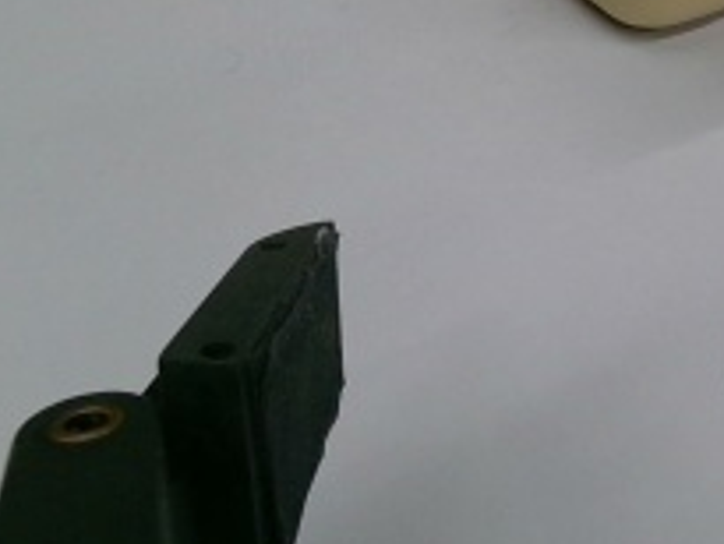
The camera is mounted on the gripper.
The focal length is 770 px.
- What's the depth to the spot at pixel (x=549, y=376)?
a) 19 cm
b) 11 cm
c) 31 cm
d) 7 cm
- a
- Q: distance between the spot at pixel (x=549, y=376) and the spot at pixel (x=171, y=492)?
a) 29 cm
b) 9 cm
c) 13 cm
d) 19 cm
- c
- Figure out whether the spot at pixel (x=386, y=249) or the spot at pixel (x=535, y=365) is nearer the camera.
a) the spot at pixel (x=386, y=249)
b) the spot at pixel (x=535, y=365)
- b
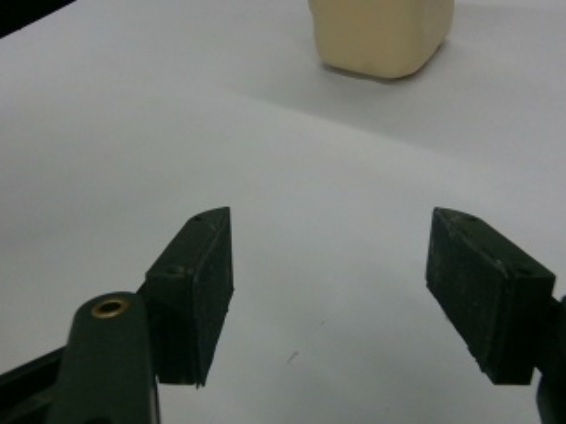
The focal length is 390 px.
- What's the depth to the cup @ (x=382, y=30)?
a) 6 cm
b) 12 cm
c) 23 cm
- c
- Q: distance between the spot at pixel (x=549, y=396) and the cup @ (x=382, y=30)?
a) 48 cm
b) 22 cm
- b
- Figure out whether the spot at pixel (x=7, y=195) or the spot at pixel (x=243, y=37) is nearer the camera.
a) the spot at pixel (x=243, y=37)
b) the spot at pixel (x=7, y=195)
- b
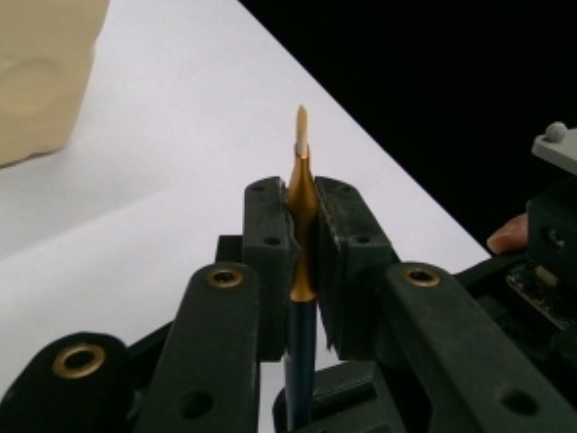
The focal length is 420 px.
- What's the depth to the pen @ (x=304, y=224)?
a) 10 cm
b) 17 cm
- a
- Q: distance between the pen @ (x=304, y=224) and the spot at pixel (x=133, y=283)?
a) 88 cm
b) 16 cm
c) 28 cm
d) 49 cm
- b
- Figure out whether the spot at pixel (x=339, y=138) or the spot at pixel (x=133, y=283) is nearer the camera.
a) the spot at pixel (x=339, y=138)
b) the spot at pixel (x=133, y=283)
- b
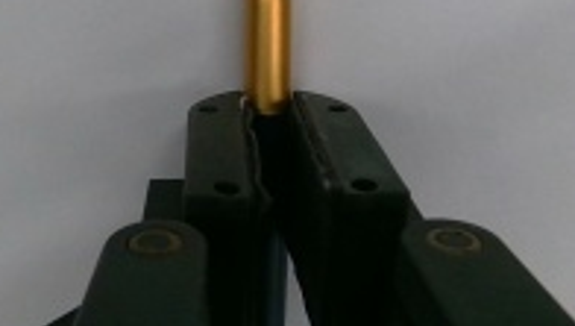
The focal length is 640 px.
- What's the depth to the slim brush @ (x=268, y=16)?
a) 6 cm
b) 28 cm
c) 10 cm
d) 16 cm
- c
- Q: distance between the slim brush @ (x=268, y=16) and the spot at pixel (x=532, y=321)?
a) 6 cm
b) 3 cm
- a
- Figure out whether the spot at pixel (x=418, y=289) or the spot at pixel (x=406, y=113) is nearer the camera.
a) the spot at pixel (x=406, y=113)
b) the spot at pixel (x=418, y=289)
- b
